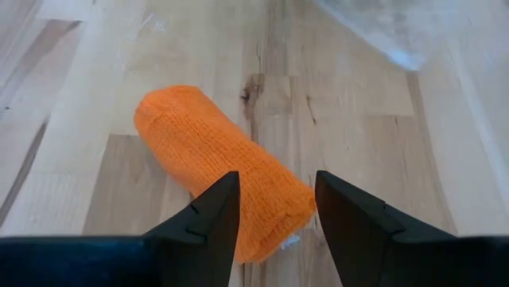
(1) Sideways distance, fingertips to the bandage at <215, 172>?
Solution: 3.0 cm to the left, roughly.
(2) tcp to the bandage at <215, 172> along the approach axis, how far
Solution: 1.9 cm.
